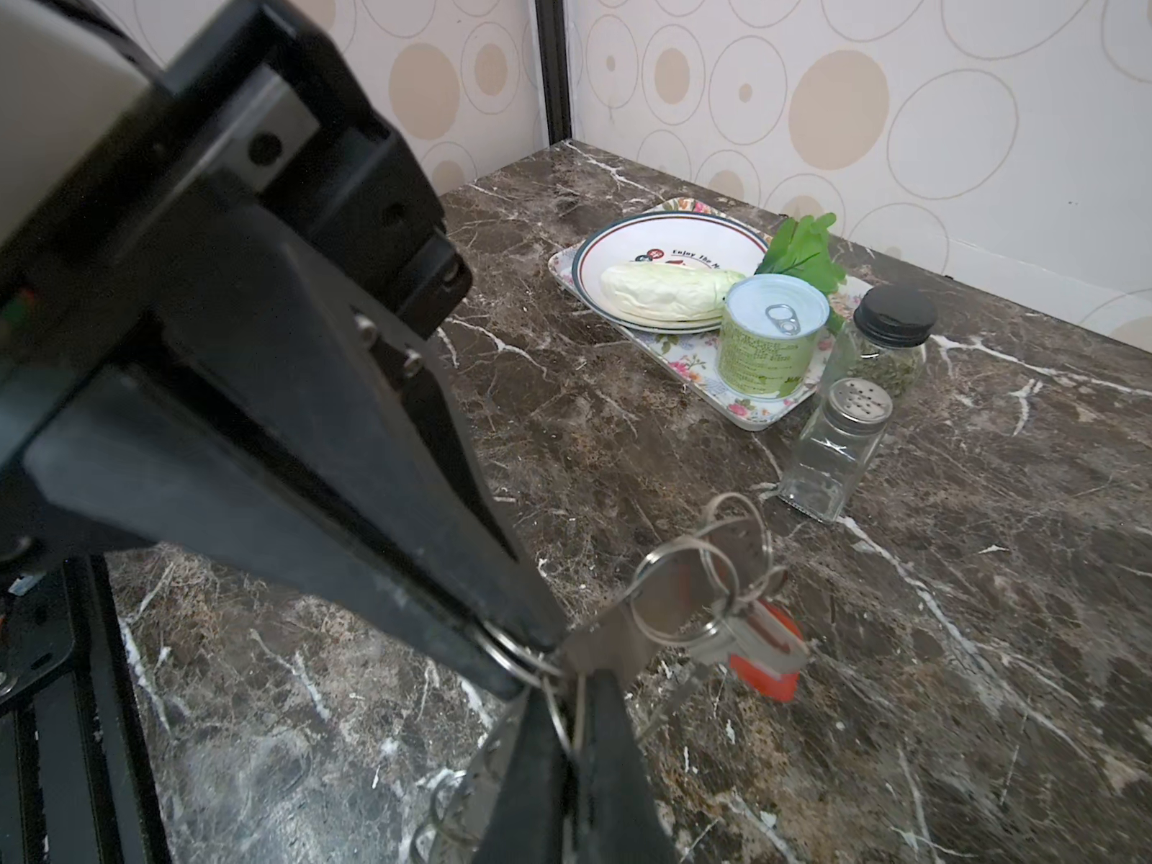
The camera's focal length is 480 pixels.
> The green can near (774,307) and the tray near (687,355): distance? Answer in mm.
85 mm
> From the image, estimate how long the shaker near (842,433) really is. Answer in mm.
91 mm
> whats closer to the camera the green can or the tray
the green can
